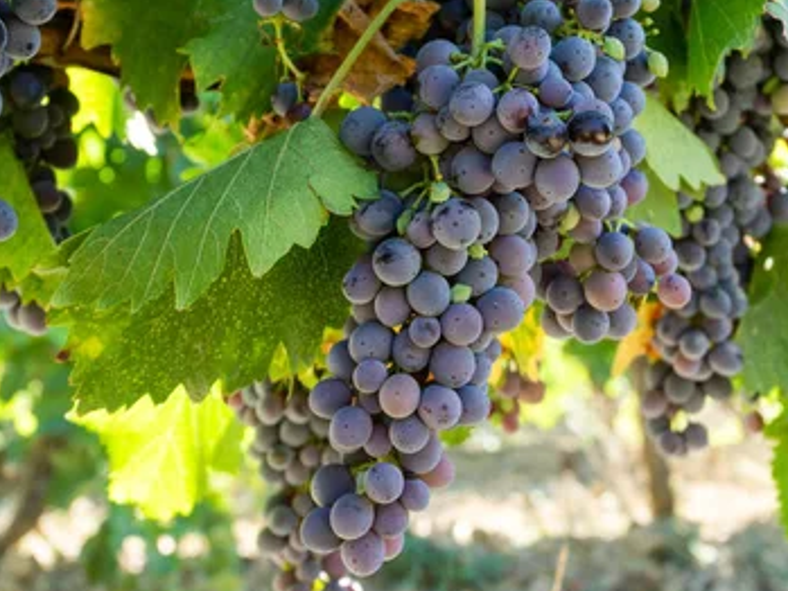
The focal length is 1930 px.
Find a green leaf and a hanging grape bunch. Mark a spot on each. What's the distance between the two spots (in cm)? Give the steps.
Green leaf: pixel (213, 217), depth: about 60.1 cm
Hanging grape bunch: pixel (723, 233), depth: about 81.3 cm
Gap in the image plane: about 19.0 cm
Depth gap = 81.3 - 60.1 = 21.2 cm
Distance = sqrt(gap in the image plane^2 + depth gap^2) = sqrt(19.0^2 + 21.2^2) = 28.5 cm
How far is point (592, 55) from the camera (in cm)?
60.3
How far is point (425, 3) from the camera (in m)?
0.657
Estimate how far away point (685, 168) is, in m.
0.704
